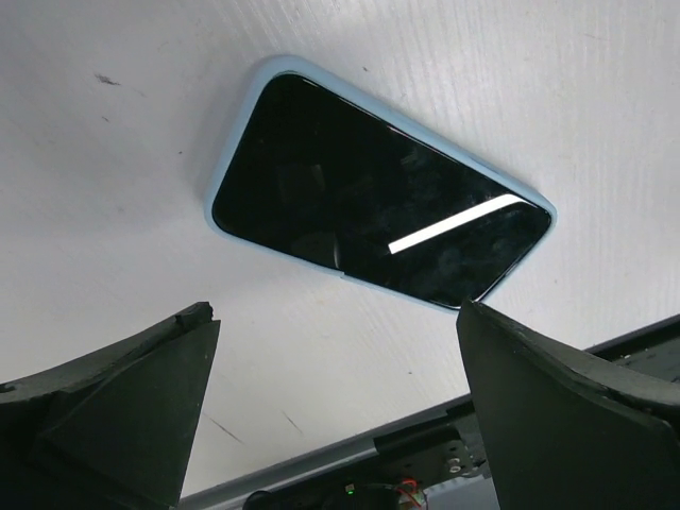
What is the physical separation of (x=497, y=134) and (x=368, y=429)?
0.740ft

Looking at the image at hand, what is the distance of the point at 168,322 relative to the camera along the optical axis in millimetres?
117

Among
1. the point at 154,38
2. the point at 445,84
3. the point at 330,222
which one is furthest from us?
the point at 330,222

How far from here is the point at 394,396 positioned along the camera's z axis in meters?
0.284

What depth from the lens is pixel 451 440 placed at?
32.5cm

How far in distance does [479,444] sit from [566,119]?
275mm

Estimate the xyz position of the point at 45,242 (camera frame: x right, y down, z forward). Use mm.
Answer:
(-124, -7, 173)

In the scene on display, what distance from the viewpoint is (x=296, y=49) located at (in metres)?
0.144

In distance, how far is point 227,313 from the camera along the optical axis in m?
0.214

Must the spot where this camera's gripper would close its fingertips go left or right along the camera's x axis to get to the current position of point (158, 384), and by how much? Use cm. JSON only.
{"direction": "left", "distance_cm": 4.4}

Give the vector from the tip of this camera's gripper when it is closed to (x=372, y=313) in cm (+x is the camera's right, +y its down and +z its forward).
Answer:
(1.7, 1.2, 8.1)

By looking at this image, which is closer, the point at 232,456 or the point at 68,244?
the point at 68,244

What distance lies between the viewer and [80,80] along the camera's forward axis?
0.139 m

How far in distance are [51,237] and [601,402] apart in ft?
0.647

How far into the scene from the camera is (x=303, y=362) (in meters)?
0.247

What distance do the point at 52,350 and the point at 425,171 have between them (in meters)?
0.203

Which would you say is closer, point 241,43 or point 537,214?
point 241,43

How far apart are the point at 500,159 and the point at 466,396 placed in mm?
188

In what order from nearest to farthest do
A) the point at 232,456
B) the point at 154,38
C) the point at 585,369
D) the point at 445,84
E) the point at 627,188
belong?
the point at 585,369, the point at 154,38, the point at 445,84, the point at 627,188, the point at 232,456

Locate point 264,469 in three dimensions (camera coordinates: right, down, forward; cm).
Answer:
(-5.9, 16.1, 31.7)

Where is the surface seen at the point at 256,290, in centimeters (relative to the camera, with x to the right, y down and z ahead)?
(-4.2, 1.6, 20.7)

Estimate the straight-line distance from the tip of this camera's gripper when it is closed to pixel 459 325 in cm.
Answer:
4.4

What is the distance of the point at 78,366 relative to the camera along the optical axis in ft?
0.283

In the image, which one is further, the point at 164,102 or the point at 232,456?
the point at 232,456

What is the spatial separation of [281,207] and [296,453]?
0.214 m

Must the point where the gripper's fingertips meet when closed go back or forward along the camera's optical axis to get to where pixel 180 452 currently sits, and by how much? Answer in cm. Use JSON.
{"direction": "back", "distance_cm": 3.5}

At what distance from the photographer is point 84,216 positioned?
0.554ft
